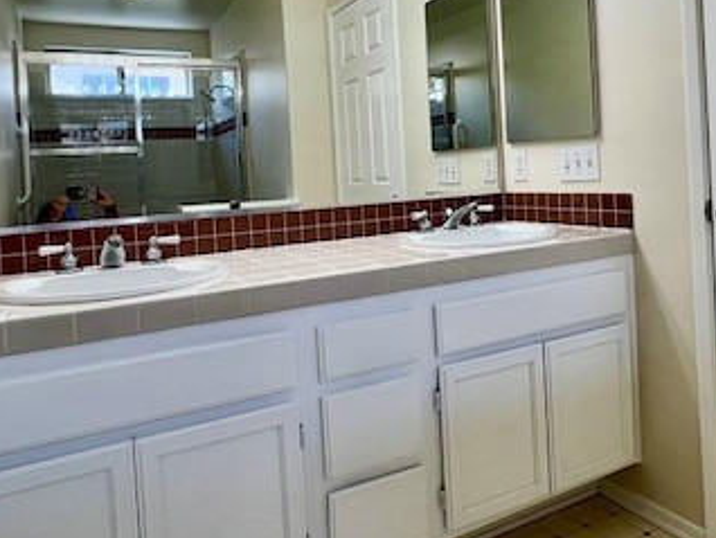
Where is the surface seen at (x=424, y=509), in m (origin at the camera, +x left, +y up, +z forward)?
(-0.16, -0.57, 1.56)

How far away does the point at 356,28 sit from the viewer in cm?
197

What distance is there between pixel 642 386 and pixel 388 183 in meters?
1.03

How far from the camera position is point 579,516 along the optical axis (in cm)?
203

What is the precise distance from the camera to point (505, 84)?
220cm

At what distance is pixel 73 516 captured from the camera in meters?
1.17

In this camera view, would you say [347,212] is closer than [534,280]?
No

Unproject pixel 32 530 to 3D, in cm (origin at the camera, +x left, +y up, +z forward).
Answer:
(59, -46, 115)

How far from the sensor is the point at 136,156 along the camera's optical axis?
5.57 ft

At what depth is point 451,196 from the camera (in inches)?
87.5

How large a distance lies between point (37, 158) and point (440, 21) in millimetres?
1455

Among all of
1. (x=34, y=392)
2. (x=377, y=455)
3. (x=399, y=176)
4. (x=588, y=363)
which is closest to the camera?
(x=34, y=392)

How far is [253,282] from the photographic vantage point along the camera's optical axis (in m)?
1.31

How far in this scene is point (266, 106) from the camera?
6.03 ft

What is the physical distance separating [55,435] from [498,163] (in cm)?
173

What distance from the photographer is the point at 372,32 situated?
2.01 meters

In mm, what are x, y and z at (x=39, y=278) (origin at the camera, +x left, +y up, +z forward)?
(779, -11, 1462)

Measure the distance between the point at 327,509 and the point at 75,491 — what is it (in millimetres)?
542

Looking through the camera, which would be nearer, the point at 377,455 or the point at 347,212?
the point at 377,455

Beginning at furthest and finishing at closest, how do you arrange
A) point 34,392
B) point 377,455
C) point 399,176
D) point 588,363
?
point 399,176 → point 588,363 → point 377,455 → point 34,392

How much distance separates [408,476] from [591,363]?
0.64 m

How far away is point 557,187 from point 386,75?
0.72m
